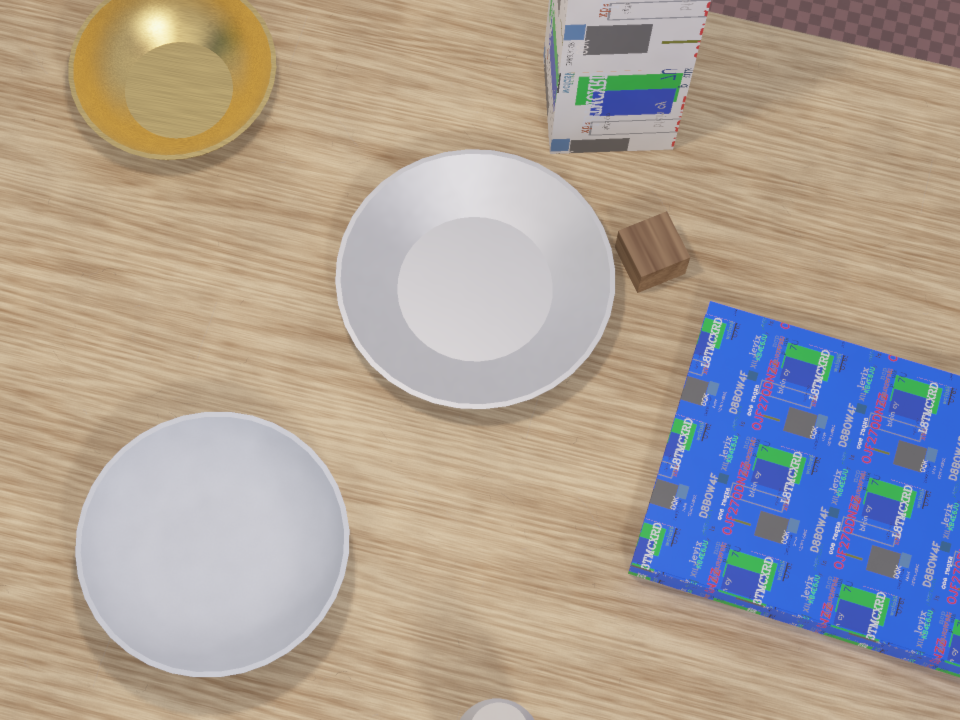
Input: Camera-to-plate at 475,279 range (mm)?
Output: 1185
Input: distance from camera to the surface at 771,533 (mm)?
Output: 1114
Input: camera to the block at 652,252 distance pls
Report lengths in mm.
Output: 1169
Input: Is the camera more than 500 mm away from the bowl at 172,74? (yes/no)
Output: Yes.
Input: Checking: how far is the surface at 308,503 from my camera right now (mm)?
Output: 1125
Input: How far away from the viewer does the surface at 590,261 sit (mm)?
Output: 1176
